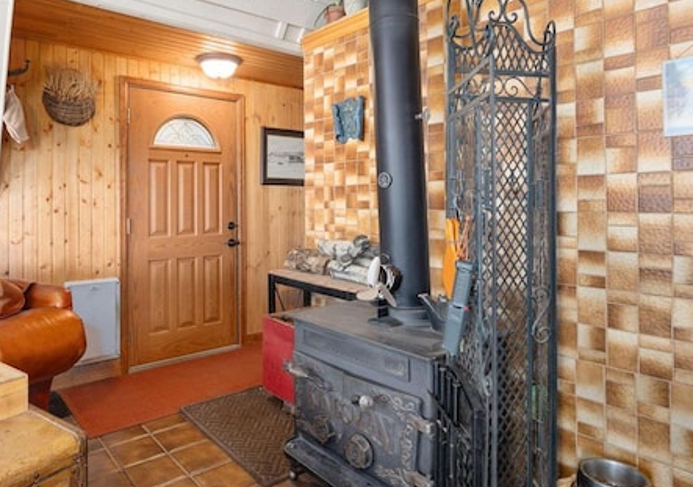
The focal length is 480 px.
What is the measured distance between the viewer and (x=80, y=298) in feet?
9.88

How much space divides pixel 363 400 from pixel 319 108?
1.84m

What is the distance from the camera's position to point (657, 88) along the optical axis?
165cm

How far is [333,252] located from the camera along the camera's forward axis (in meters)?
2.75

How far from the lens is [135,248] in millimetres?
3340

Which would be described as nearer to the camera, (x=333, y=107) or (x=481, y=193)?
(x=481, y=193)

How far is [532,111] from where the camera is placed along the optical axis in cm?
174

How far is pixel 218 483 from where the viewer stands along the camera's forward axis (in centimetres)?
205

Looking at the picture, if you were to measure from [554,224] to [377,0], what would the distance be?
1.08 metres

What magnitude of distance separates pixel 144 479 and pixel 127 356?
145cm

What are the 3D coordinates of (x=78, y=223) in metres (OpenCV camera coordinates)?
(-1.80, -0.14, 3.06)

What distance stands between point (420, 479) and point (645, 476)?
755 millimetres

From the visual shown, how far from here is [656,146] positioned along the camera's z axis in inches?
65.4

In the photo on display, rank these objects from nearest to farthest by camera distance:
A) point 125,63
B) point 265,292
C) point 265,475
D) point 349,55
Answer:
point 265,475, point 349,55, point 125,63, point 265,292

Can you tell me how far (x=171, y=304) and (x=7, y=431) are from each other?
235 centimetres

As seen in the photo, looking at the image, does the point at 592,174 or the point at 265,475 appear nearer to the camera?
the point at 592,174

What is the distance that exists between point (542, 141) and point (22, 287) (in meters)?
2.28

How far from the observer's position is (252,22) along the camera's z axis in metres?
2.86

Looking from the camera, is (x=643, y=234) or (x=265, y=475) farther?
(x=265, y=475)

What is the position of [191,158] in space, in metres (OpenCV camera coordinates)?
(-1.21, -0.66, 3.62)

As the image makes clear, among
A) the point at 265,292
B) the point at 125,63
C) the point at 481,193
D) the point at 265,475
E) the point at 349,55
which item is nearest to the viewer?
the point at 481,193

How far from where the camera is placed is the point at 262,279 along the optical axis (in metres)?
4.11

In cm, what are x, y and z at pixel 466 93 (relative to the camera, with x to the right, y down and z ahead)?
(41, -53, 174)
